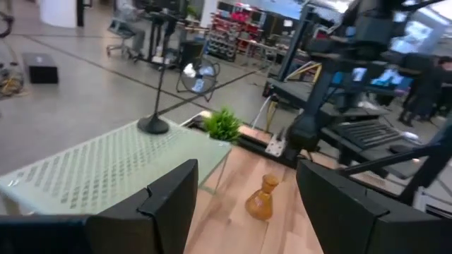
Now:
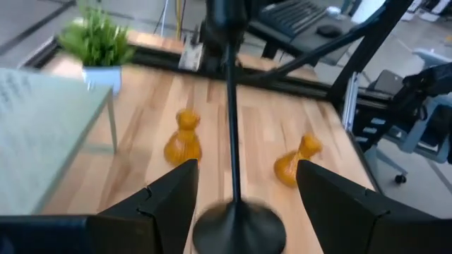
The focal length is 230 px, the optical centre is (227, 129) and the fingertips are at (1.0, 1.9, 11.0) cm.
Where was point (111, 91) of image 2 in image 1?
[229, 152]
